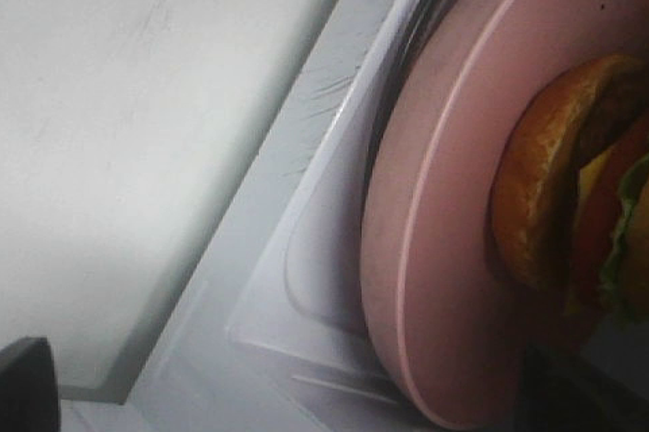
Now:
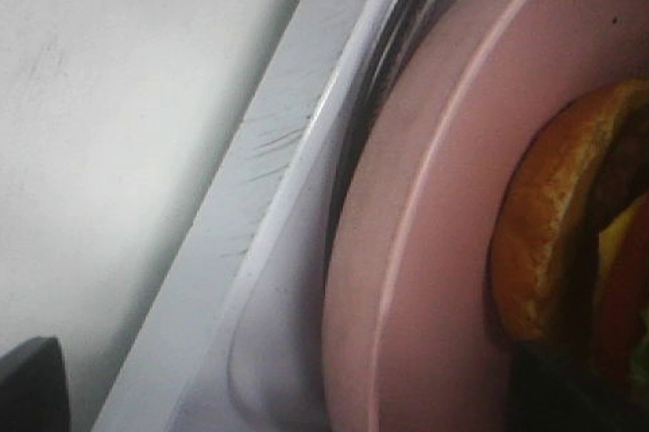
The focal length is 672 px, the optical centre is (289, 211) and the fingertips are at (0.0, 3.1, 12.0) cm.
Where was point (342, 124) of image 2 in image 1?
[382, 76]
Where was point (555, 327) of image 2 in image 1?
[541, 252]
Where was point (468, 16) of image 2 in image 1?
out of view
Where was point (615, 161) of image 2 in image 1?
[596, 117]
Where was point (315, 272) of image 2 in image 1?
[352, 197]
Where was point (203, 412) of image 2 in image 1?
[264, 297]
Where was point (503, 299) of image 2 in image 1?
[501, 230]
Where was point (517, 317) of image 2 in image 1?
[511, 242]
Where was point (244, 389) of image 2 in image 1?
[296, 284]
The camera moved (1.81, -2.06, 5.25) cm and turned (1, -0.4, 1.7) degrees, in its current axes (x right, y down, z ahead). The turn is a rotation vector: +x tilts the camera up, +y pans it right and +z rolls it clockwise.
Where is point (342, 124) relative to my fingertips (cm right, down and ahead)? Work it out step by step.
Match in image 1: (382, 76)
Lens distortion: small
Corrected for the turn = (382, 76) rotated by (-1, 0.4, -1.7) degrees = (383, 85)
Parallax in x = 383 − 342 = 41 px
Pixels from centre = 383 − 289 = 94 px
Depth = (focal length × move right − pixels from centre × move ahead) ÷ parallax = (672 × 1.81 − 94 × 5.25) ÷ 41 = (1216.32 − 493.5) ÷ 41 = 722.82 ÷ 41 = 17.6 cm
Right of the camera = (x − centre x) × depth ÷ focal length = (342 − 289) × 17.6 ÷ 672 = 1.4 cm
Down from the camera = (y − centre y) × depth ÷ focal length = (124 − 211) × 17.6 ÷ 672 = -2.3 cm
Offset = (right, down, depth) − fingertips = (1.4, -2.3, 17.6) − (0.0, 3.1, 12.0) = (1.4, -5.4, 5.6) cm
Between the fingers? no
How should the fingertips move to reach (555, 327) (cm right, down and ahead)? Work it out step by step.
Match in image 1: (541, 252)
Lens distortion: small
Corrected for the turn = (541, 252) rotated by (-1, 0.4, -1.7) degrees = (548, 256)
Parallax in y = 256 − 327 = -71 px
Pixels from centre = 256 − 211 = 45 px
Depth = (focal length × move down − pixels from centre × move ahead) ÷ parallax = (672 × (-2.06) − 45 × 5.25) ÷ (-71) = (-1384.32 − 236.25) ÷ (-71) = -1620.57 ÷ (-71) = 22.8 cm
Right of the camera = (x − centre x) × depth ÷ focal length = (555 − 289) × 22.8 ÷ 672 = 9.0 cm
Down from the camera = (y − centre y) × depth ÷ focal length = (327 − 211) × 22.8 ÷ 672 = 3.9 cm
Offset = (right, down, depth) − fingertips = (9.0, 3.9, 22.8) − (0.0, 3.1, 12.0) = (9.0, 0.8, 10.8) cm
Between the fingers? no
